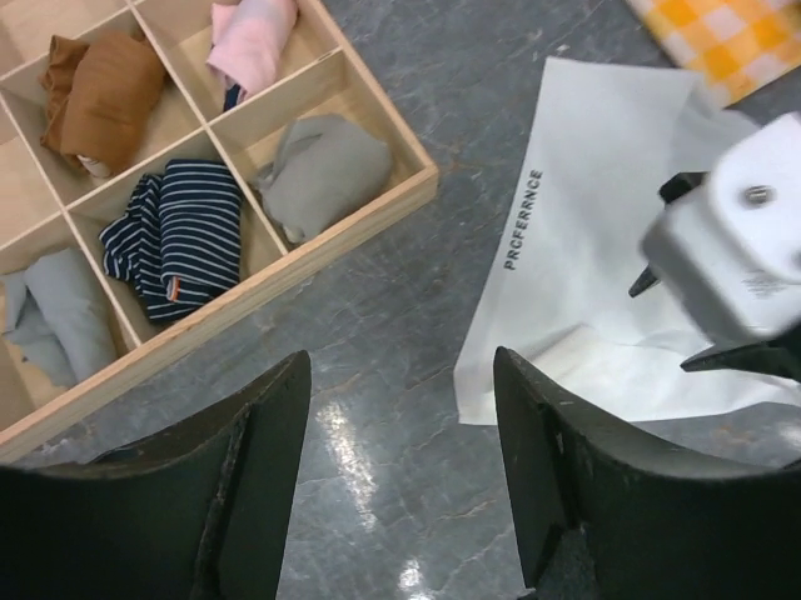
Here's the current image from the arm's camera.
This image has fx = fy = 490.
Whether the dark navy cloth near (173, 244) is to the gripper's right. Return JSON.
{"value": false}
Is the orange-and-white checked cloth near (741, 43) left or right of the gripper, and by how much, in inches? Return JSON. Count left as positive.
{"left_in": -10.4}
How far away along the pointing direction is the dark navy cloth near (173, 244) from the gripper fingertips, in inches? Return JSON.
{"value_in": 5.5}
